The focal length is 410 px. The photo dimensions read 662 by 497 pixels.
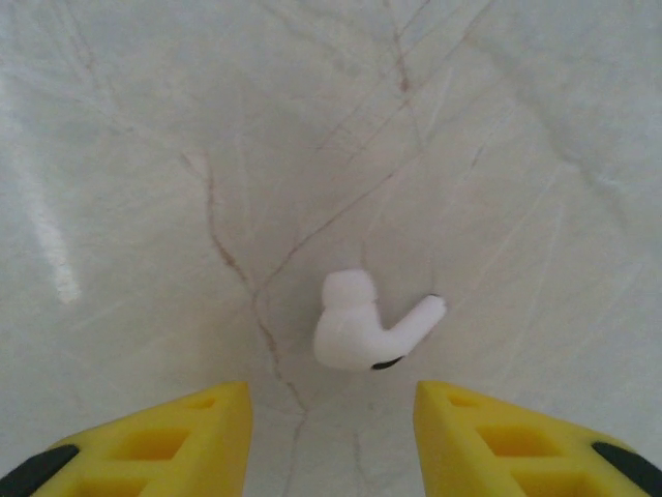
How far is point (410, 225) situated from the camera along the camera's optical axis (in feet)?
0.313

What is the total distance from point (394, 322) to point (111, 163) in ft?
0.242

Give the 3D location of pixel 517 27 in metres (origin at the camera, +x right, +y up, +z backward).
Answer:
(0.041, 0.047, -0.086)

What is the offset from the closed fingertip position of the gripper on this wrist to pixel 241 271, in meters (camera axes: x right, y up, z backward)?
(-0.021, 0.030, 0.000)

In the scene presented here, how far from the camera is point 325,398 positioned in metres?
0.106

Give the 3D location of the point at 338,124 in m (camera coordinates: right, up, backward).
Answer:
(0.003, 0.027, -0.087)

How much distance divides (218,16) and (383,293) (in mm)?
69

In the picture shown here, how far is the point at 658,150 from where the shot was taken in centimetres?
9.9

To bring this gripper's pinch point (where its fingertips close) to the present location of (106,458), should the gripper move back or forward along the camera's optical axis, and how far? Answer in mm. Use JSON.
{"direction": "back", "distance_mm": 31}

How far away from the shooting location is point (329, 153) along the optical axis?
8.8 cm

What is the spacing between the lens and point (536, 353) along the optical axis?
0.366ft

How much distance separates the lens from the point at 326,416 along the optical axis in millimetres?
108

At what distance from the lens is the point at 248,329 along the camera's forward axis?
0.320 feet

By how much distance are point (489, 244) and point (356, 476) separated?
0.075 meters

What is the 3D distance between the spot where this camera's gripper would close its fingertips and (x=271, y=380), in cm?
1.8

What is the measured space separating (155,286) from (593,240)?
10.8 cm

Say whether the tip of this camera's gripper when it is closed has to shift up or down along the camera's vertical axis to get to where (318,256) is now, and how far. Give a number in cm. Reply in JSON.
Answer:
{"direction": "up", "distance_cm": 3.4}

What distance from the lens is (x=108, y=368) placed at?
0.095 meters

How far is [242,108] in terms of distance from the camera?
0.273 feet

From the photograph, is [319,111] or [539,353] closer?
[319,111]

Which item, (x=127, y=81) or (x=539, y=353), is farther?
(x=539, y=353)

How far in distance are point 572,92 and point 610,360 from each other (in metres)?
0.077

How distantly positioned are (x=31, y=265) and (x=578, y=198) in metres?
0.127

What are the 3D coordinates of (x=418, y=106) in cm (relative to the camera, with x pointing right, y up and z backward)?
(2.0, 3.1, -8.8)
